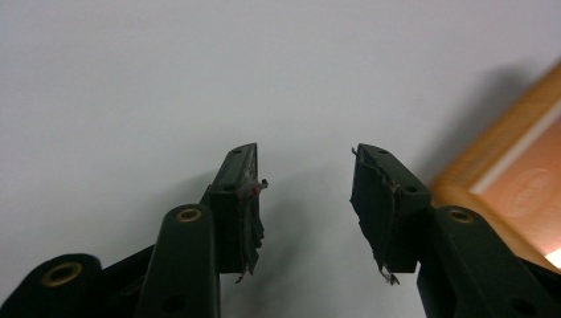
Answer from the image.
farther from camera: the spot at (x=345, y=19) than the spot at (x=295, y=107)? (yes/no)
yes
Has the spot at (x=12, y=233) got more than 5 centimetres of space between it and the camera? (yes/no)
yes
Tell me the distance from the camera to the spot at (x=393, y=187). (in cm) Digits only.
7.6
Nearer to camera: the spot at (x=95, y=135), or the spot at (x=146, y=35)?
spot at (x=95, y=135)
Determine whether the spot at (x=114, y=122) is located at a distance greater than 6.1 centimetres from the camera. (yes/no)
yes
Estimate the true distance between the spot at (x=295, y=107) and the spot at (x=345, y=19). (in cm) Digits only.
10.4
